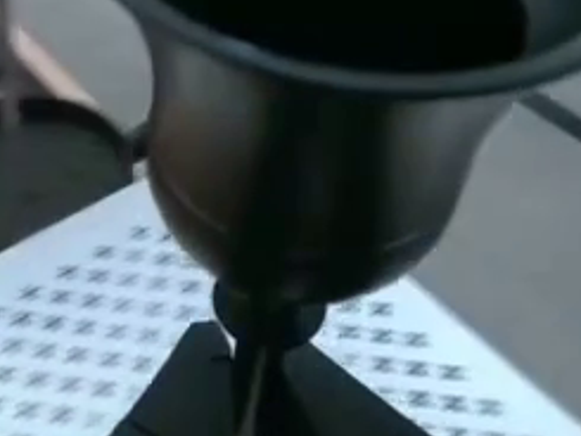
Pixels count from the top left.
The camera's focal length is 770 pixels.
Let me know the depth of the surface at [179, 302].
About 0.274 meters.
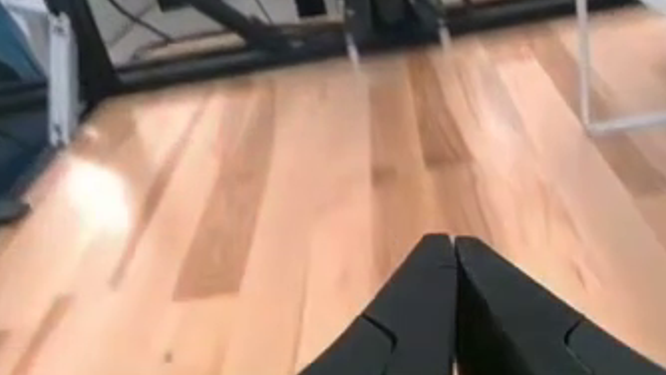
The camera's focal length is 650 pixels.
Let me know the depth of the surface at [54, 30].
About 0.753 meters.
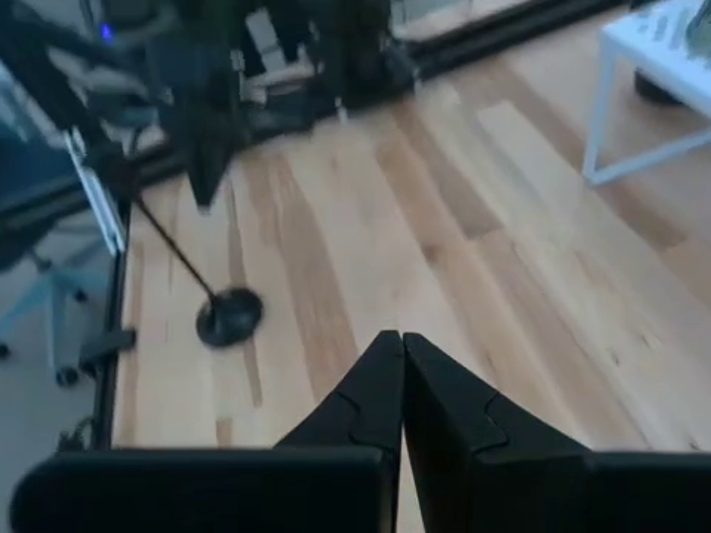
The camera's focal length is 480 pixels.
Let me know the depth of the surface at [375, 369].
About 0.082 meters.
